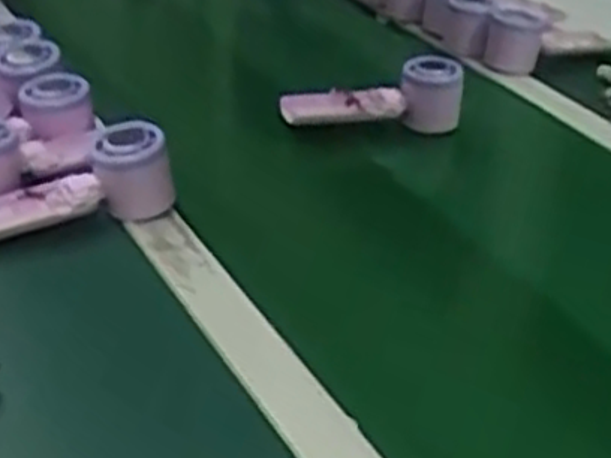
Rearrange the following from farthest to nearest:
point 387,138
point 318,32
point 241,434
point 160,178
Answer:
point 318,32
point 387,138
point 160,178
point 241,434

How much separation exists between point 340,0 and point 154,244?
677 mm

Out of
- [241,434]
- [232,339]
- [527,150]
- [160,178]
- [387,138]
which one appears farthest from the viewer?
[527,150]

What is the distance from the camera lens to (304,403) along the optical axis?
627mm

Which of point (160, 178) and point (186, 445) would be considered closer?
point (186, 445)

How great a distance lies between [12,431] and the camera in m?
0.672

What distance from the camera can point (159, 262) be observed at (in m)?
0.757

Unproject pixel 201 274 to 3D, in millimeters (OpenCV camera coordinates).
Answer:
(-73, 32, 742)

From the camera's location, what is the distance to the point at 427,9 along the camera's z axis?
4.093 feet

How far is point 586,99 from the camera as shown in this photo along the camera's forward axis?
109.2cm

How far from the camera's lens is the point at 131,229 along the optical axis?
2.577 ft

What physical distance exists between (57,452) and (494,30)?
742mm

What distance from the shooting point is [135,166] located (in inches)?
30.99

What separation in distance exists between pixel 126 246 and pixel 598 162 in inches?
19.66

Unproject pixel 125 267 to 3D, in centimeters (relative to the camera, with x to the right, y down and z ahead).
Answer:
(-12.7, 2.7, 74.7)

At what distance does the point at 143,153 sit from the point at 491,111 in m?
0.488

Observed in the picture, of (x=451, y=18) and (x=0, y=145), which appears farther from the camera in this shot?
(x=451, y=18)

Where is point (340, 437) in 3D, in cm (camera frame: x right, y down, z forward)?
(2.0, 12.0, 59.8)

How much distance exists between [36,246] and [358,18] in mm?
682

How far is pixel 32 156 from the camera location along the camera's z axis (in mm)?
838

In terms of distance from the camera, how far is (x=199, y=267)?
2.462 ft

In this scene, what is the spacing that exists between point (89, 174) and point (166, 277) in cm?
11.0

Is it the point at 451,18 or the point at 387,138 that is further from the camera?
the point at 451,18
